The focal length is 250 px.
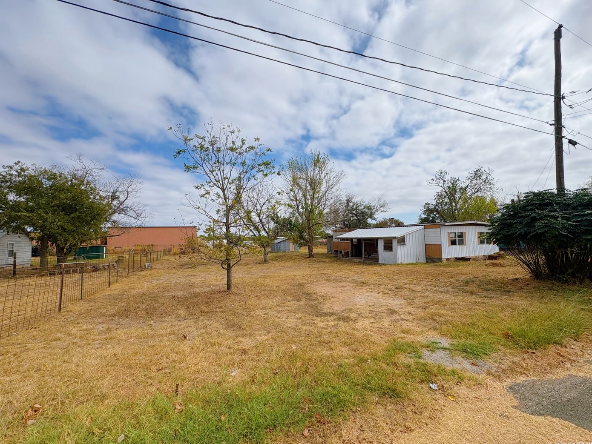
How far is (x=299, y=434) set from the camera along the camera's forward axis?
2173mm

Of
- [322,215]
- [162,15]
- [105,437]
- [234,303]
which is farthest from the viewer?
[322,215]

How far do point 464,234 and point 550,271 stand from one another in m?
10.4

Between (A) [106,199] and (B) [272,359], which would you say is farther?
(A) [106,199]

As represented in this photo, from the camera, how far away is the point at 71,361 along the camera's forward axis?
3.68 m

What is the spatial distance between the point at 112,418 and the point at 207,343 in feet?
6.54

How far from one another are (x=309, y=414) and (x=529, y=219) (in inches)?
347

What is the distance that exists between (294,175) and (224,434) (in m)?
22.4

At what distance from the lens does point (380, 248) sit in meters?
18.6

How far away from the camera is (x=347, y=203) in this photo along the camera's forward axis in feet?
105

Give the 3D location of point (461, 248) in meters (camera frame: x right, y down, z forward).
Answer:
(12.11, 1.96, 18.02)

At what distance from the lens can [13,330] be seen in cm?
509

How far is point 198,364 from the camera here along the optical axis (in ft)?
11.6

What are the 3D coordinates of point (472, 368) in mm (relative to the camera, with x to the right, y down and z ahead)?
(2320, 1941, 3229)

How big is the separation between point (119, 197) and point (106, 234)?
6491 millimetres

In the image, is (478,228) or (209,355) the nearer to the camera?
(209,355)

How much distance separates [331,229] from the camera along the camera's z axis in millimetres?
29121

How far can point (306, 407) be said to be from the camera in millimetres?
2503

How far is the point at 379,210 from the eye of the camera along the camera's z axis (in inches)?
1321

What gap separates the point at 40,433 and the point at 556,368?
5.81m

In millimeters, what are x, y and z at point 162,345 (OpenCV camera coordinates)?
(-2313, 2156, 4262)

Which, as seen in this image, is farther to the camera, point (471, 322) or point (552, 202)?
point (552, 202)

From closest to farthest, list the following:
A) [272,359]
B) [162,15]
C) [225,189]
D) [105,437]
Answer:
1. [105,437]
2. [272,359]
3. [162,15]
4. [225,189]
